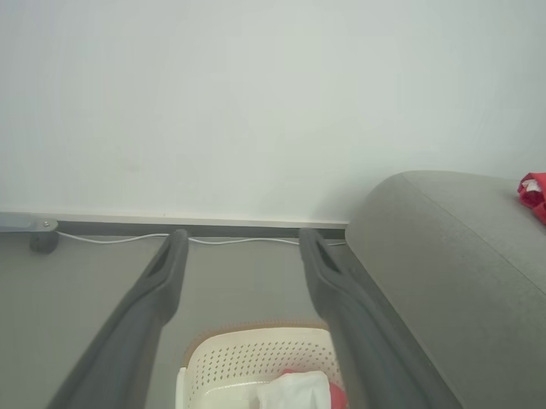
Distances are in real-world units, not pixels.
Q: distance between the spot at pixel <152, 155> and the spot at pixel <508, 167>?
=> 113.6 centimeters
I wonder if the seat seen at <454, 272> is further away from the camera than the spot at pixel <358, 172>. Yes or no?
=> no
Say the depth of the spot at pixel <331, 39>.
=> 58.3 centimeters
